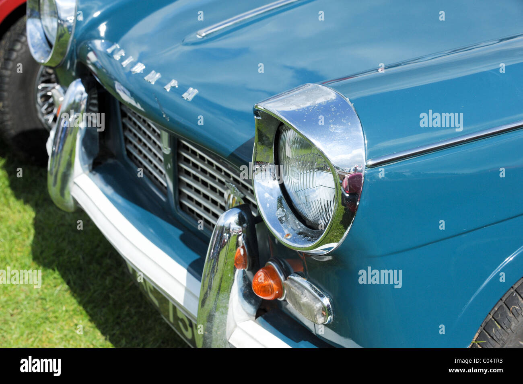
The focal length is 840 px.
Test: the chrome overrider at (227, 279) width greater than 0.6 feet?
no
From where this photo was taken, how far away is the license plate, in feet?
5 feet
What's the distance to the chrome overrider at (227, 279) from the camera position, in feet?
4 feet
